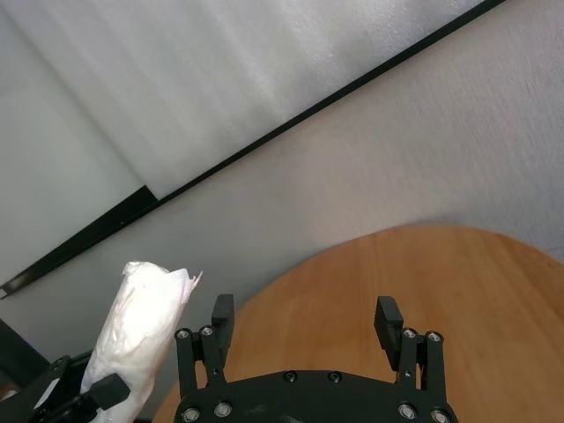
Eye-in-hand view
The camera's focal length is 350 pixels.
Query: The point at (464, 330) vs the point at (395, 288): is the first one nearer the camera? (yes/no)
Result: yes
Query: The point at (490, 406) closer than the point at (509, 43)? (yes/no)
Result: yes
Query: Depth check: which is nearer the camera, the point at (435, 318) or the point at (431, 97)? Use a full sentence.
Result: Between the point at (435, 318) and the point at (431, 97), the one that comes first in depth is the point at (435, 318).
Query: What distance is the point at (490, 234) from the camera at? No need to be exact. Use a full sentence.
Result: The camera sees the point at (490, 234) at a depth of 44 centimeters.
